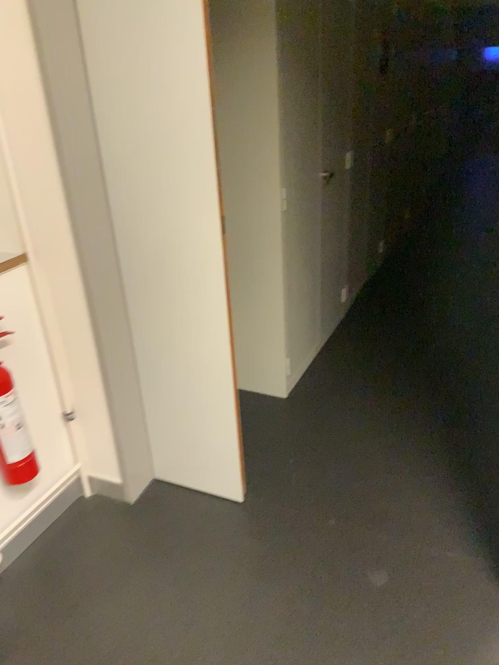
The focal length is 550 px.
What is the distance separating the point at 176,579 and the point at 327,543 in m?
0.51

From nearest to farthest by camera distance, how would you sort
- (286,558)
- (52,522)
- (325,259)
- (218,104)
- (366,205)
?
(286,558) < (52,522) < (218,104) < (325,259) < (366,205)

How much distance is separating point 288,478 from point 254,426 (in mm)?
374

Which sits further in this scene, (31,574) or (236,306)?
(236,306)

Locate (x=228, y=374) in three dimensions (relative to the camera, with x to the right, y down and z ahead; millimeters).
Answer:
(-66, 163, 1846)

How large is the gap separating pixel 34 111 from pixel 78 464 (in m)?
1.25

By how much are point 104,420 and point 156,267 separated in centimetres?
60

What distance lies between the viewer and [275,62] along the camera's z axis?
207 cm

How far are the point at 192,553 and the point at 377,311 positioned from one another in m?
2.13

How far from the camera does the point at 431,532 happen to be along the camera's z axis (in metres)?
1.86

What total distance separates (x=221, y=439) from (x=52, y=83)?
4.04ft

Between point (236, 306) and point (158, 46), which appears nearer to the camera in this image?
point (158, 46)

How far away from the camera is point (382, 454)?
7.38 ft

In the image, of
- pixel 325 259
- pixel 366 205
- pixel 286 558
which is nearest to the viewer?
pixel 286 558

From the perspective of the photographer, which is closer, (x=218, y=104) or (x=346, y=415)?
(x=218, y=104)

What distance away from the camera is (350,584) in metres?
1.70

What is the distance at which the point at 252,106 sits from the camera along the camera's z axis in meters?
2.14

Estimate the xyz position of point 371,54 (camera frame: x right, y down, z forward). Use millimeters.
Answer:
(752, -1652, 3375)

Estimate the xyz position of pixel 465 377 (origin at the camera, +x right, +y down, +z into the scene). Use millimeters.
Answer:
(1076, 255, 2744)

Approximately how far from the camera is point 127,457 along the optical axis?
2033mm

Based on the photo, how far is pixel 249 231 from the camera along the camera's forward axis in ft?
7.81

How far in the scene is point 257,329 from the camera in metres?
2.57

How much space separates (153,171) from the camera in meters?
1.62
